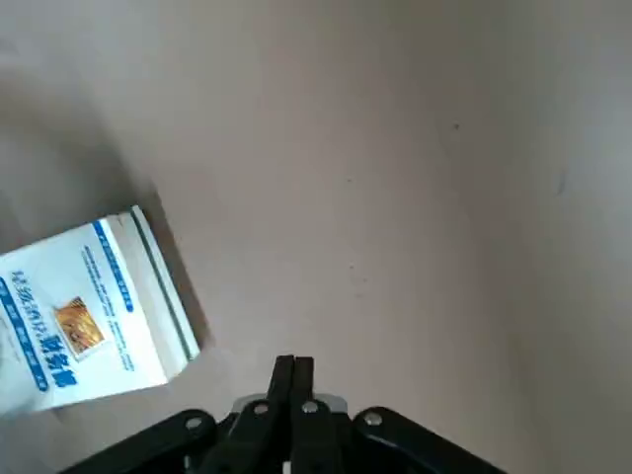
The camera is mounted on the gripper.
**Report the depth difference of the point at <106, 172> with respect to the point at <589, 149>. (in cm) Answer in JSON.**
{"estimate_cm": 8.6}

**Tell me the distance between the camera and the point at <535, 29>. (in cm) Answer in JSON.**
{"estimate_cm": 29.9}

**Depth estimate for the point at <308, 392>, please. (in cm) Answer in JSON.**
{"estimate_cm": 11.9}

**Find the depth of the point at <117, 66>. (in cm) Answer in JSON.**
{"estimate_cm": 37.1}

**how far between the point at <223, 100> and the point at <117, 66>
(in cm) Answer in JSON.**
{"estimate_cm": 11.6}

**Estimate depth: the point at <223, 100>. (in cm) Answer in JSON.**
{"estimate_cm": 35.7}

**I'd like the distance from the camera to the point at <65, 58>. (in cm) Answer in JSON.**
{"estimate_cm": 38.0}

